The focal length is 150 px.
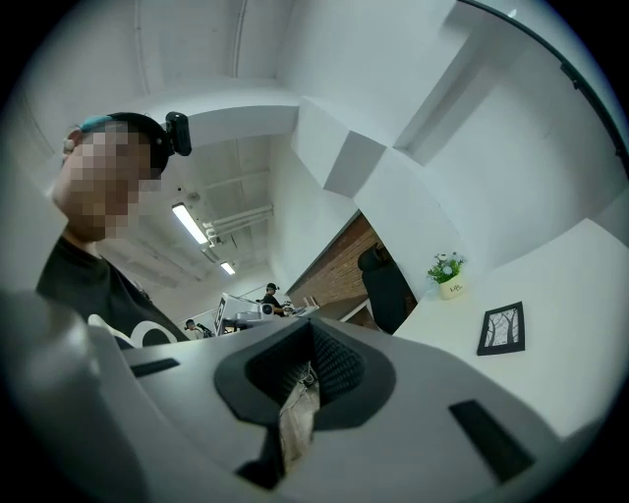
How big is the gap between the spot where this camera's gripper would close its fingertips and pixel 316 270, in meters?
2.336

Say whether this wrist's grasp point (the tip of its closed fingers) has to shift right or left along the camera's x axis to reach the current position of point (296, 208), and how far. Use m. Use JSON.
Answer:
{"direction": "left", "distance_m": 0.224}

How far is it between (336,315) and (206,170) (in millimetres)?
2596

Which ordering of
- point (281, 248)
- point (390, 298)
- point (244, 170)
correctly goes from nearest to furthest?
point (390, 298), point (244, 170), point (281, 248)

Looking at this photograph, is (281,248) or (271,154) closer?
(271,154)

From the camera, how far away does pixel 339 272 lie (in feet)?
6.129

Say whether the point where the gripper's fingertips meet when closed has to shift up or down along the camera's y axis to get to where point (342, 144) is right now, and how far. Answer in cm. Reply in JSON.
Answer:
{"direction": "up", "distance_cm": 57.2}

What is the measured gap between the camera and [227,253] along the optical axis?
3722mm

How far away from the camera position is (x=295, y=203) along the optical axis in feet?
6.208

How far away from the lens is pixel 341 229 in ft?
4.288

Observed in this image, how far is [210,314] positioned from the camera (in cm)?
446.4

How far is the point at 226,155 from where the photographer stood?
68.76 inches

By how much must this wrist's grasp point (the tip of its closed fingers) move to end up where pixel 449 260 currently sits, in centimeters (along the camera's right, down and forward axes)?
(53.5, -0.5, 35.3)

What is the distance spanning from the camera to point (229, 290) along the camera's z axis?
15.792 ft

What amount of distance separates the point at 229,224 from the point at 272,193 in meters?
0.996

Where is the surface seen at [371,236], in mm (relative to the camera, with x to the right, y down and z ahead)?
(490, -102, 1203)

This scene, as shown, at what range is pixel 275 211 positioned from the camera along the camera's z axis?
9.064 ft

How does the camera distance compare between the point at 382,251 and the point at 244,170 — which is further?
the point at 244,170

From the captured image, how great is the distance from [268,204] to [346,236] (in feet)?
6.446

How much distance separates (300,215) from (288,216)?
17.13 inches

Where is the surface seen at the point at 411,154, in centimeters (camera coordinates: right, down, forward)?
(54.2, -52.1, 66.0)

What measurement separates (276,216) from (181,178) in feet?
5.753

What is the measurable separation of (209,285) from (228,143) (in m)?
4.929

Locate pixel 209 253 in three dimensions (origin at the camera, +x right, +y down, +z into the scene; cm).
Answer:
(-253.3, 13.6, 320.9)

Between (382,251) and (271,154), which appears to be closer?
(382,251)

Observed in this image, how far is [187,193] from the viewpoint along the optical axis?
6.049ft

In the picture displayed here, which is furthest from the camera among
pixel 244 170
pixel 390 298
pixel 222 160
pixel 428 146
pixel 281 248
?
pixel 281 248
